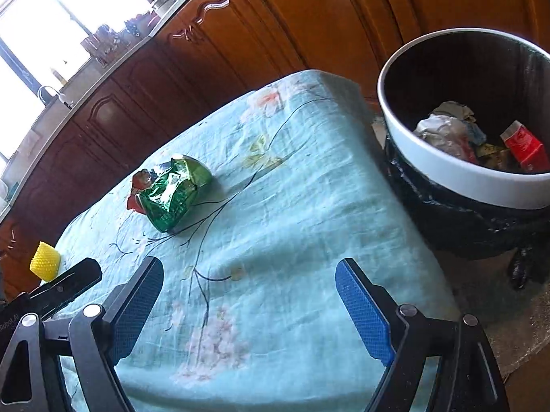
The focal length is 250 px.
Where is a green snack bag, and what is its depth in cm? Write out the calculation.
Position in the image: (171, 194)
Endpoints: (148, 218), (200, 163)
Span in the image = √((200 − 148)² + (218 − 163)²) = 76 px
True span ≈ 8.2 cm
Depth = focal length × true span ÷ span in the image = 250 × 8.2 ÷ 76 = 27.0 cm
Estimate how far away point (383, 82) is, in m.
0.173
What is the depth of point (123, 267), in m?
0.288
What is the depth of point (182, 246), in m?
0.240
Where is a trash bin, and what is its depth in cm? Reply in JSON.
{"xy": [444, 190], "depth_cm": 12.2}
